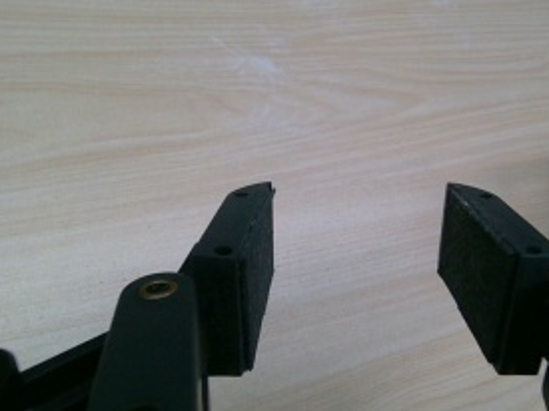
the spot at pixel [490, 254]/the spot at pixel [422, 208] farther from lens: spot at pixel [422, 208]
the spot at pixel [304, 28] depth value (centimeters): 27.1
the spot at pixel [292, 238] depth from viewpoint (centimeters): 18.7
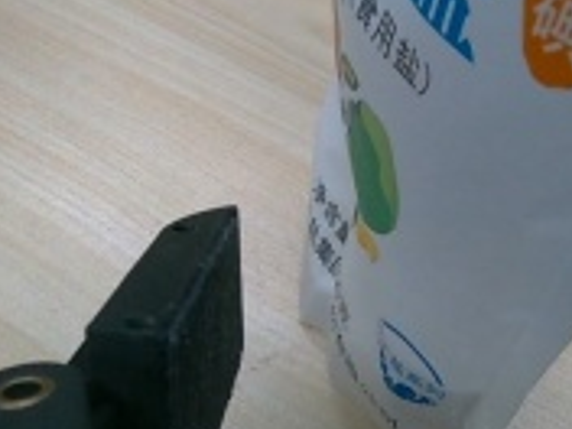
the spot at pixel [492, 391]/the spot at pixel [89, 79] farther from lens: spot at pixel [89, 79]
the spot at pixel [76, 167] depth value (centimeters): 19.4
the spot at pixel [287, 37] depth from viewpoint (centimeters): 23.3
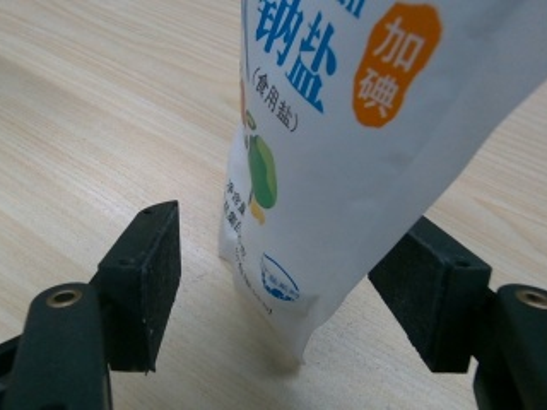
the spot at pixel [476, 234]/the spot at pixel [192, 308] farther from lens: spot at pixel [476, 234]
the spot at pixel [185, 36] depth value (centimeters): 27.1
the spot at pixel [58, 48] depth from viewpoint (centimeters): 23.5
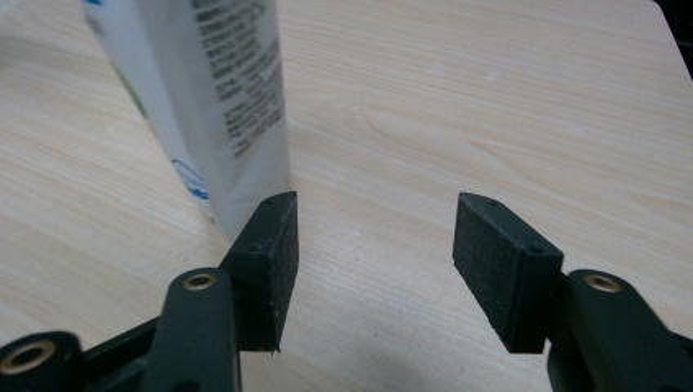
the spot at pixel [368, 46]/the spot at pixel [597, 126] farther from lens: spot at pixel [368, 46]
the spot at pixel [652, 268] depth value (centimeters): 16.1
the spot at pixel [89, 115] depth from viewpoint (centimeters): 21.4
